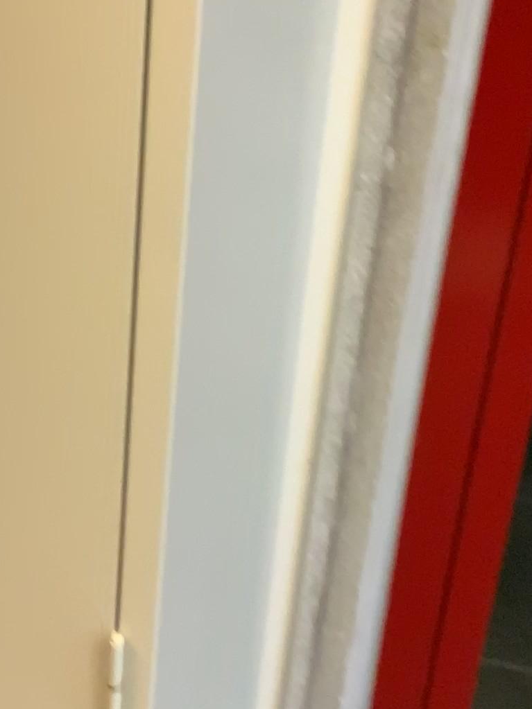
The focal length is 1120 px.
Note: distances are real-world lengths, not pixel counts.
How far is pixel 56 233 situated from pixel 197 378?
16 centimetres

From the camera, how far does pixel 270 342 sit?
3.20 ft

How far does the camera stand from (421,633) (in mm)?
1464

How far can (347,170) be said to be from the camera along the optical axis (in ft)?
3.91

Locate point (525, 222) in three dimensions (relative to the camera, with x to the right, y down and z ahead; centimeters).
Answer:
(29, -15, 123)

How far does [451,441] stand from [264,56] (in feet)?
2.30

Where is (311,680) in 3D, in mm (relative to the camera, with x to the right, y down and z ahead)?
(59, 421, 1468)

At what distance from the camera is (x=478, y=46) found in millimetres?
1160

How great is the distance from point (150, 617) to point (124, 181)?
331 millimetres

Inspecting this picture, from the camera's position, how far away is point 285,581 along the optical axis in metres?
1.38

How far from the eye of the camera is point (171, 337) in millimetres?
720

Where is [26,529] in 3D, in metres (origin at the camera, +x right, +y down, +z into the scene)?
(-0.17, 0.13, 0.82)

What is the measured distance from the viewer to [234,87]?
30.1 inches

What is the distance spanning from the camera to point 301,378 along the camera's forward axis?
1.27 metres

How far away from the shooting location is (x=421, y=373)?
1.32 meters
